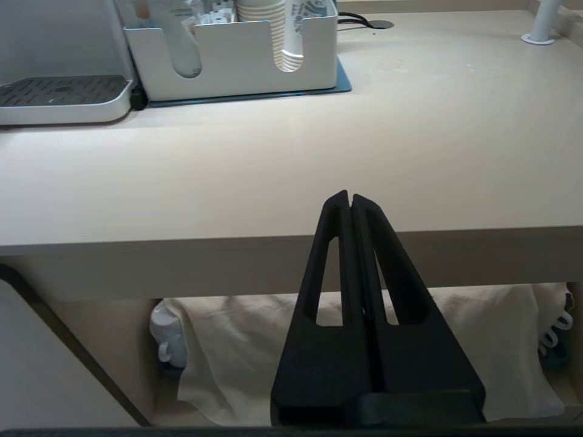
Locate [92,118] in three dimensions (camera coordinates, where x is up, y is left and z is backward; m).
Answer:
(0.133, 0.262, -0.542)

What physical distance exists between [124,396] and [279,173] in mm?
460

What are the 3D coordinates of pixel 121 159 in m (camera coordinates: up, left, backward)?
(0.070, 0.202, -0.486)

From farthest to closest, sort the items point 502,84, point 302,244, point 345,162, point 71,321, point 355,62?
point 355,62, point 502,84, point 71,321, point 345,162, point 302,244

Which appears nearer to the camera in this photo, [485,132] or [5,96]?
[485,132]

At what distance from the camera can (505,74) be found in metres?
0.608

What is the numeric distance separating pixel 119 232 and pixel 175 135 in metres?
0.176

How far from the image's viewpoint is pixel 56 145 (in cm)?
51.7

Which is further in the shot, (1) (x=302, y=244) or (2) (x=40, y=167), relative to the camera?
(2) (x=40, y=167)

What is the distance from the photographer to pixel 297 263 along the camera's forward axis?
1.317 ft

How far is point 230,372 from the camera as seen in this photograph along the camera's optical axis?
73.2 centimetres

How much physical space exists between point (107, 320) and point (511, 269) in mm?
546

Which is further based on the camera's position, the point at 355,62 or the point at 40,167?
the point at 355,62

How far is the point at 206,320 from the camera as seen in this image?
0.695 meters

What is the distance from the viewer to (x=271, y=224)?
389 mm

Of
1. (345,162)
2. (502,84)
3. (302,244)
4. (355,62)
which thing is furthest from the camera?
(355,62)

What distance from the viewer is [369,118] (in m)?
0.528

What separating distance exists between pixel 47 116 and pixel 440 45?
25.22 inches

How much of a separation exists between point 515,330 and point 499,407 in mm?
161

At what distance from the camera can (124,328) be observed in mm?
645

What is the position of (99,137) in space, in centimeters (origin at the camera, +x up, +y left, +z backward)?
(10.4, 24.5, -52.7)

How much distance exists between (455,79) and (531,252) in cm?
32.8

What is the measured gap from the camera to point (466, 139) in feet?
1.566
